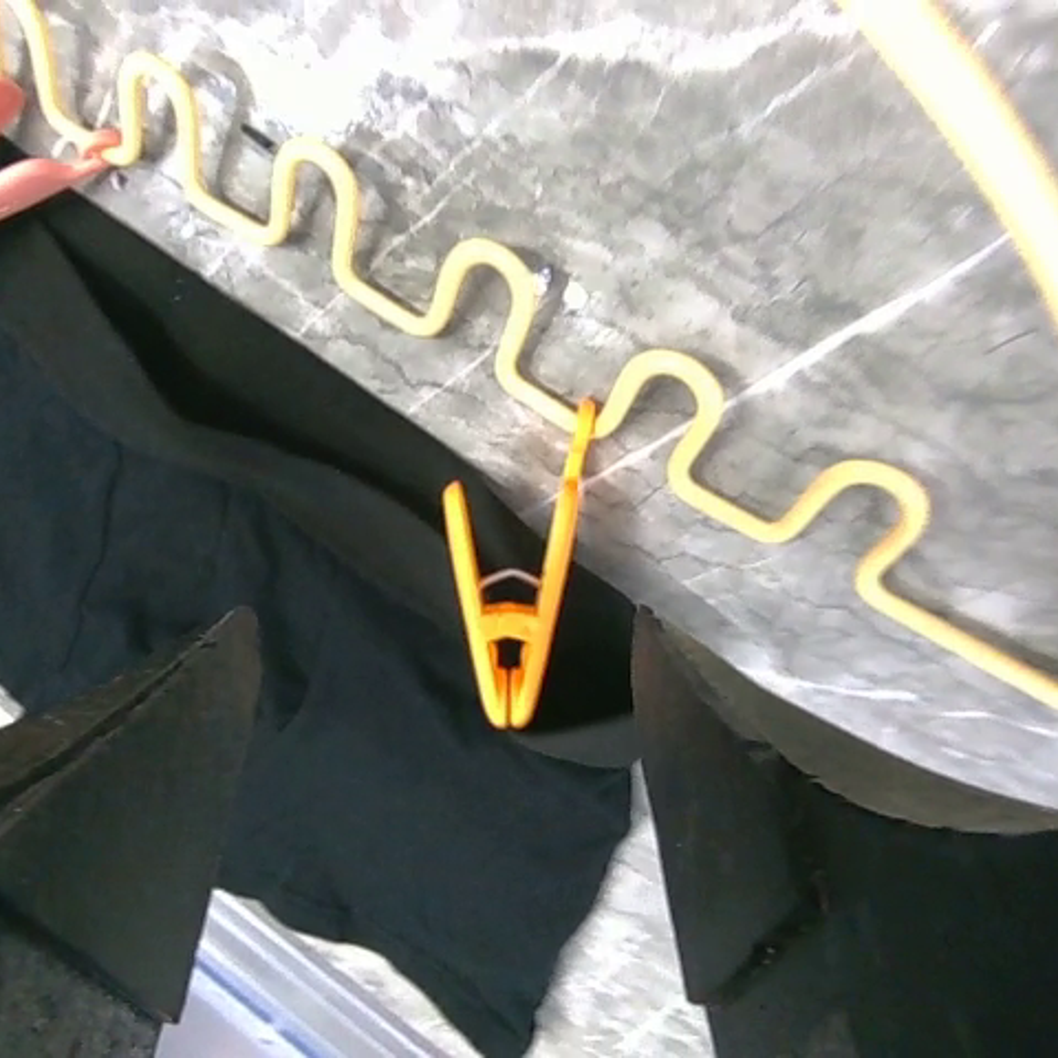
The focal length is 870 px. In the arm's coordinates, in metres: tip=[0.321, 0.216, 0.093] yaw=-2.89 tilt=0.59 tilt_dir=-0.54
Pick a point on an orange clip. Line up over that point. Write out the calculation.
Orange clip: at (510, 688)
Where the gripper would land: (577, 479)
Error right in the image ≈ -0.005 m
Error up in the image ≈ -0.043 m
Image right, in the arm's axes = (cos(yaw), sin(yaw)) = (cos(-2.89), sin(-2.89)) = (-0.969, -0.249)
Image up, in the arm's axes = (-sin(yaw), cos(yaw)) = (0.249, -0.969)
Move = error right × image right + error up × image up = -0.005 × (-0.969, -0.249) + (-0.043) × (0.249, -0.969) = (-0.006, 0.043) m
New position = tip + move = (0.321, 0.216) + (-0.006, 0.043) = (0.315, 0.259) m
Distance to move = √((-0.006)² + 0.043²) = 0.043 m
Already lined up (within 0.02 m)? 0.043 ≥ 0.02, so no
